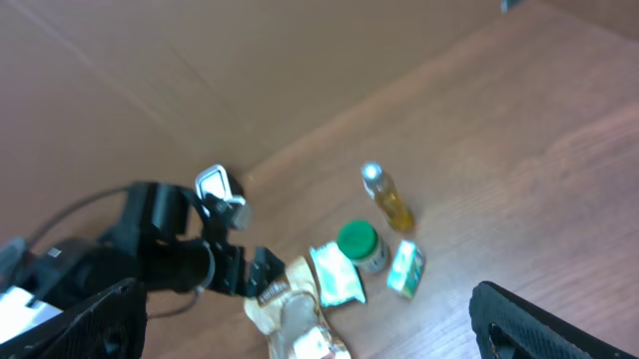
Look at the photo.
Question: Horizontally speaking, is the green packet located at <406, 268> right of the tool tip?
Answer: Yes.

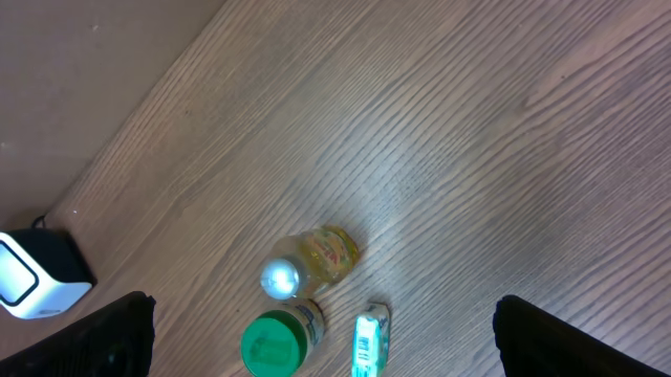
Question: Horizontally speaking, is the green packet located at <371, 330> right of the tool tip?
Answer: Yes.

